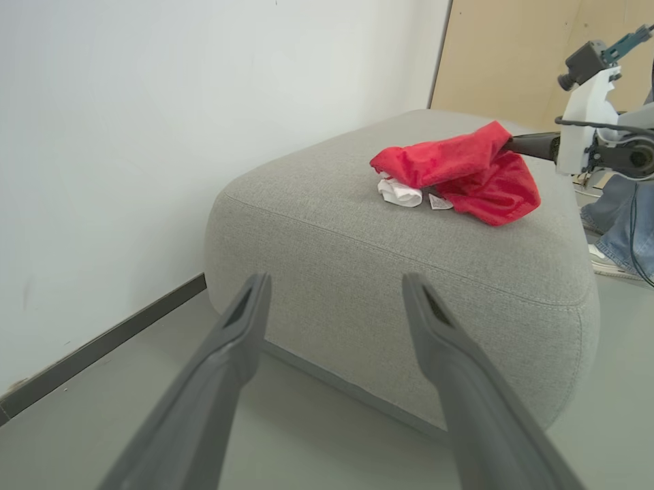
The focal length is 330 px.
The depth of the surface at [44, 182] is 19.7 inches.
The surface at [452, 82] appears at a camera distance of 74.8 inches.
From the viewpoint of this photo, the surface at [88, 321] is 24.5 inches away.
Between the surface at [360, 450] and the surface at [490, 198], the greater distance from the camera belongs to the surface at [360, 450].
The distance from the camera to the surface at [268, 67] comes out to 31.2 inches.
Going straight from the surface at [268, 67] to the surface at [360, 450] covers 32.5 inches.
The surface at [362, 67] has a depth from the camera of 45.8 inches.
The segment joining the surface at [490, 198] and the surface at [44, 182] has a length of 25.3 inches.
